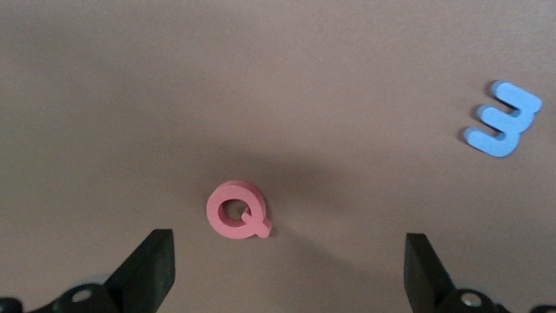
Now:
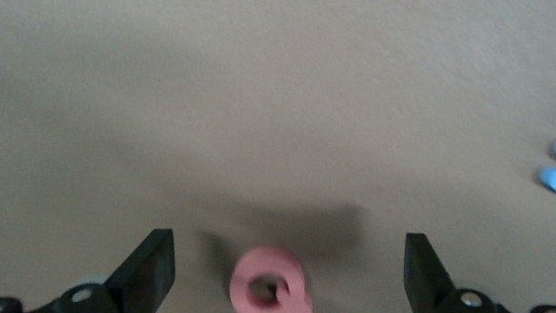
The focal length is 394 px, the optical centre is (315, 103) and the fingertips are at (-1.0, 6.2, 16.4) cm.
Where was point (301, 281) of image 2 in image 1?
[260, 207]
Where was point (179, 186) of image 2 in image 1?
[169, 129]
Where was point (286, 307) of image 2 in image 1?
[248, 225]
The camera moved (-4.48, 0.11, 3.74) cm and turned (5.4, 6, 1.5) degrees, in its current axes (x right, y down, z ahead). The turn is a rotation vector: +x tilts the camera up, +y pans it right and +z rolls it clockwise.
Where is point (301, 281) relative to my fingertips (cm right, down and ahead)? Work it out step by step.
Match in image 1: (260, 207)
Lens distortion: small
With the camera's turn undone = (260, 207) rotated by (-5.4, -6, -1.5) degrees = (218, 253)
Shift in x = 218 - 301 = -83 px
Pixels from centre = 218 - 315 = -97 px
Depth = (focal length · move right - pixels from centre · move ahead) / shift = (394 · (-4.48) - (-97) · 3.74) / (-83) = (-1765.12 - (-362.78)) / (-83) = -1402.34 / (-83) = 16.9 cm
Right of the camera = (x - centre x) · depth / focal length = (301 - 315) · 16.9 / 394 = -0.6 cm
Down from the camera = (y - centre y) · depth / focal length = (281 - 103) · 16.9 / 394 = 7.6 cm
From the fingertips = (right, down, depth) - fingertips = (-0.6, 7.6, 16.9) - (-1.0, 6.2, 16.4) = (0.4, 1.4, 0.5) cm
Is that point where the fingertips would close? maybe
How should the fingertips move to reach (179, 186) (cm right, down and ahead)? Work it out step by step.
Match in image 1: (169, 129)
Lens distortion: small
With the camera's turn undone = (169, 129) rotated by (-5.4, -6, -1.5) degrees = (119, 173)
Shift in x = 119 - 179 = -60 px
Pixels from centre = 119 - 315 = -196 px
Depth = (focal length · move right - pixels from centre · move ahead) / shift = (394 · (-4.48) - (-196) · 3.74) / (-60) = (-1765.12 - (-733.04)) / (-60) = -1032.08 / (-60) = 17.2 cm
Right of the camera = (x - centre x) · depth / focal length = (179 - 315) · 17.2 / 394 = -5.9 cm
Down from the camera = (y - centre y) · depth / focal length = (186 - 103) · 17.2 / 394 = 3.6 cm
From the fingertips = (right, down, depth) - fingertips = (-5.9, 3.6, 17.2) - (-1.0, 6.2, 16.4) = (-4.9, -2.6, 0.8) cm
Is that point where the fingertips would close? no
